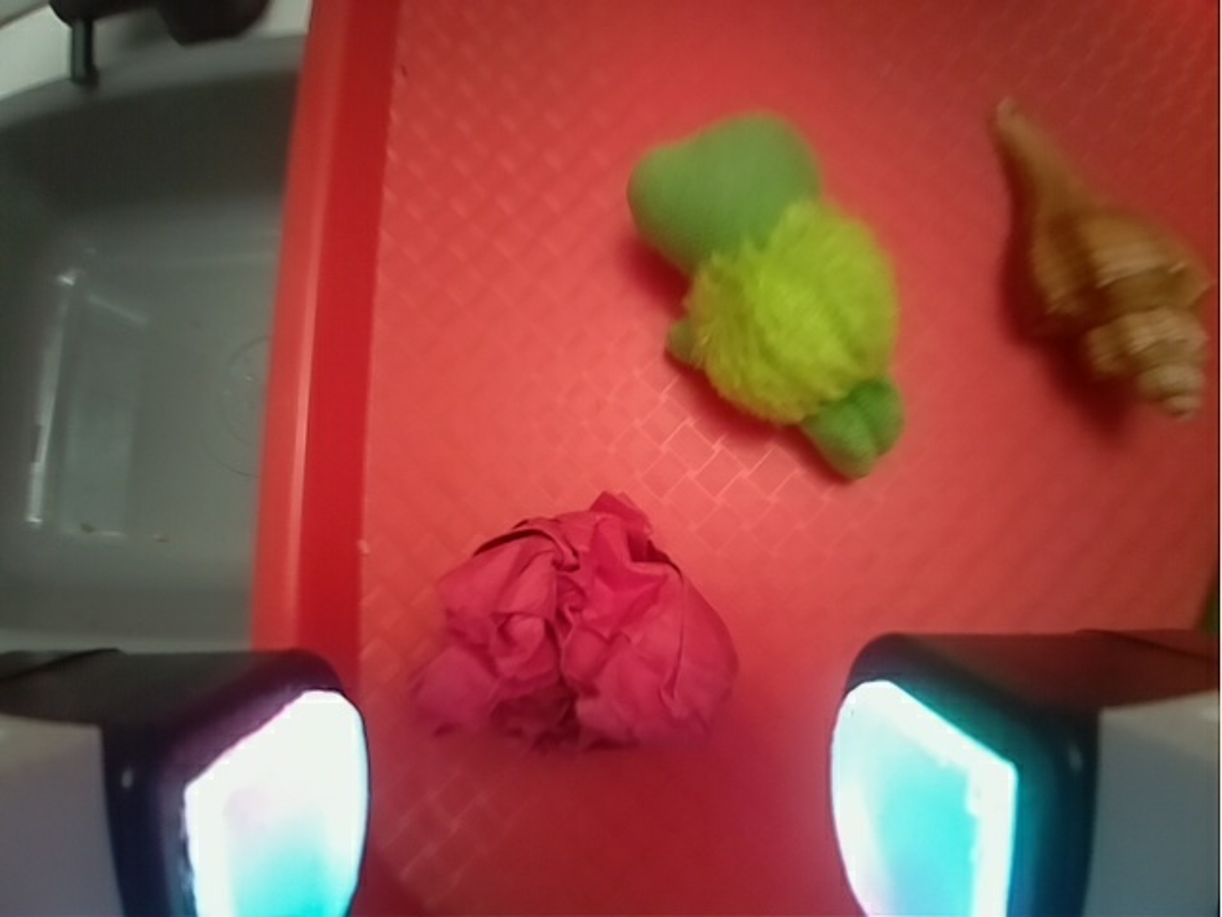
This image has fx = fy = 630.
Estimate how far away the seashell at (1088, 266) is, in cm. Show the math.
Physical span ≈ 2.8 cm
Endpoints: (1043, 321), (1133, 214)
Span in pixels = √((1133 − 1043)² + (321 − 214)²) = 140 px
Distance from the camera = focal length × physical span ÷ span in pixels = 630 × 2.8 ÷ 140 = 12.6 cm
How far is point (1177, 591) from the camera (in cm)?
13.1
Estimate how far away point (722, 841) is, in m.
0.13
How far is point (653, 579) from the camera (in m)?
0.11
